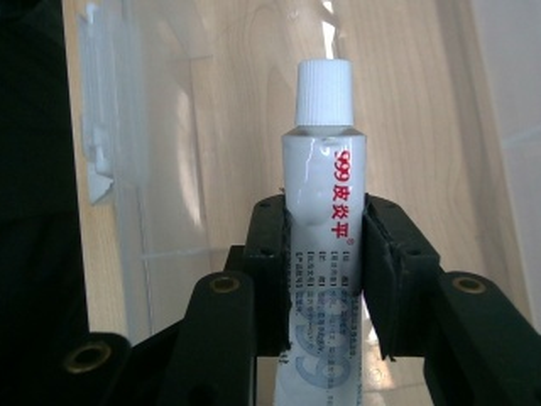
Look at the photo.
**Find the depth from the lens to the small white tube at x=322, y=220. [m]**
Around 0.091m.

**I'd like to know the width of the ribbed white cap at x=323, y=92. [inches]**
Around 0.6in.

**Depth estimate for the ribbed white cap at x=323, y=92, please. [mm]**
Around 94mm.

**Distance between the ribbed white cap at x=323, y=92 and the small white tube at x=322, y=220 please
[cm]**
Around 3.3cm.

